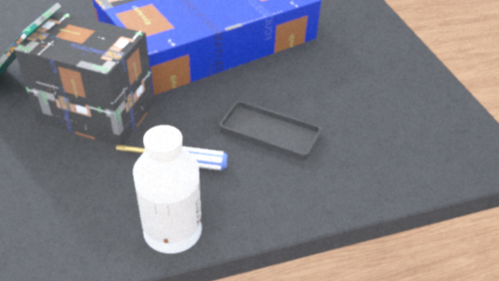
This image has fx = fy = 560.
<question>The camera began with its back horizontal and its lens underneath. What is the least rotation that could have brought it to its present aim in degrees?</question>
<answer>roughly 46°</answer>
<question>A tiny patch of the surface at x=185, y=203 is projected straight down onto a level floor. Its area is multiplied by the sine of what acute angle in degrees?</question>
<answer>roughly 0°</answer>
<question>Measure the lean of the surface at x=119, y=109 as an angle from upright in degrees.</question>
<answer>roughly 1°</answer>
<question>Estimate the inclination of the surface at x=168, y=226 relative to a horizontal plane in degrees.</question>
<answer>roughly 90°</answer>
